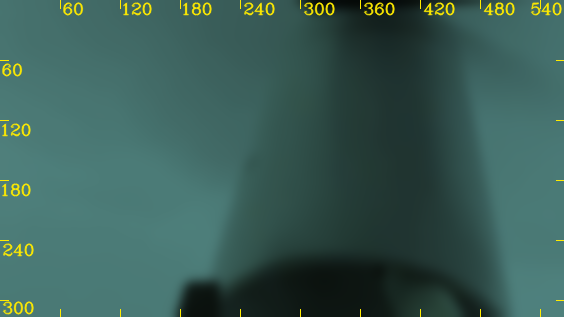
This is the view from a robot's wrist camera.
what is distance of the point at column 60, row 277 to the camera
39.5 cm

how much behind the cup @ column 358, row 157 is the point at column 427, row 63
4.2 cm

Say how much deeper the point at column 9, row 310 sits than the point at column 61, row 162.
8.8 cm

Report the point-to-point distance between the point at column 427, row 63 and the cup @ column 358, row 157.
5.8 cm

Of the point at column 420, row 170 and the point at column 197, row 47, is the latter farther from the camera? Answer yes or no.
yes

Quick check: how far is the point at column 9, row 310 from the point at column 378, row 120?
29.7 cm

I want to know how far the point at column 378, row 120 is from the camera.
21.0 cm

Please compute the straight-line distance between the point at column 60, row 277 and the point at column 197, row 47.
17.6 cm

